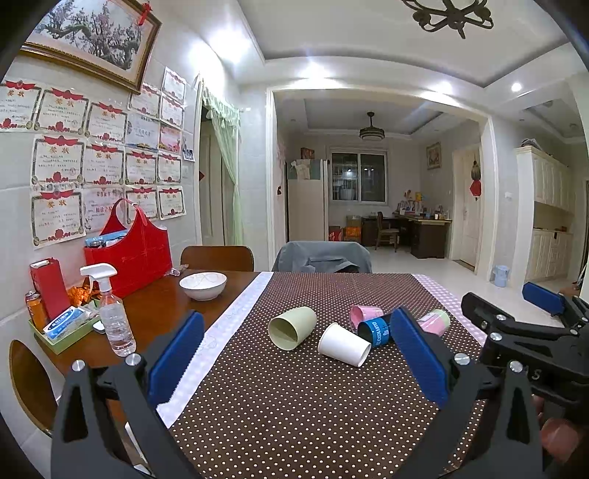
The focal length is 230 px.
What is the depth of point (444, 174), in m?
3.573
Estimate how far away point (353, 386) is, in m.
0.333
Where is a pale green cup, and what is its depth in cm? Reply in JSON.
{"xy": [295, 320], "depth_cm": 44.9}
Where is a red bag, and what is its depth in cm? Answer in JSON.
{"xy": [140, 258], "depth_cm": 75.4}
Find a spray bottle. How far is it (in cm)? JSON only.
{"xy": [111, 308], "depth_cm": 35.9}
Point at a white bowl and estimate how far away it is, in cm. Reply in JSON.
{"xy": [199, 290], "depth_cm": 65.4}
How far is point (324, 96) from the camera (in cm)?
236.8
